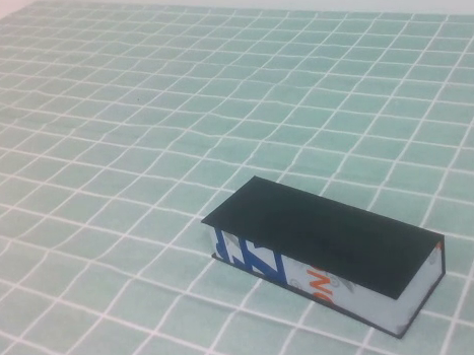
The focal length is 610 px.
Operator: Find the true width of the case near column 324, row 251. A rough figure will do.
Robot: 74 millimetres.
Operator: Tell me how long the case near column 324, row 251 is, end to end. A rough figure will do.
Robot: 173 millimetres.
